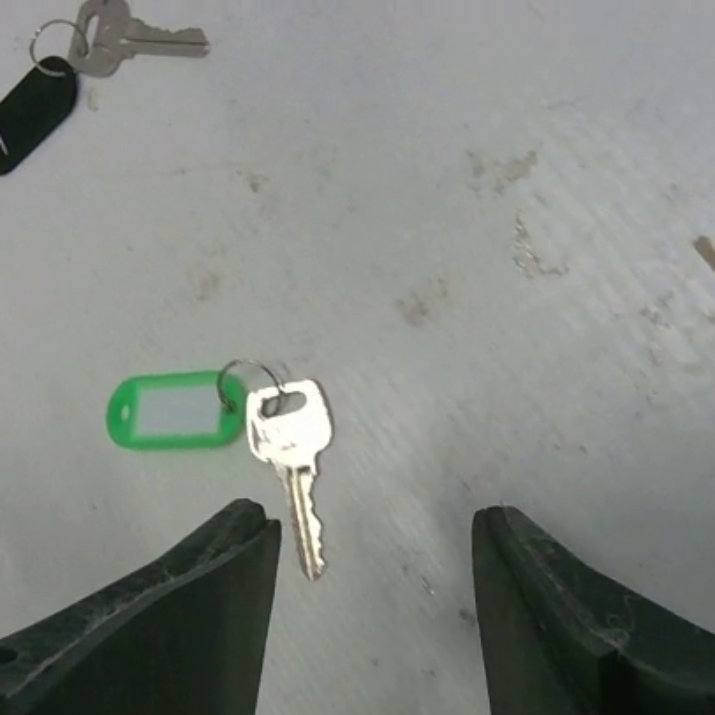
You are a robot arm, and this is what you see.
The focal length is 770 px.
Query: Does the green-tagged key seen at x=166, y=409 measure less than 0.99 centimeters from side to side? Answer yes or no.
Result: No.
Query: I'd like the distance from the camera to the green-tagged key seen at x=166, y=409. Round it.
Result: 23 centimeters.
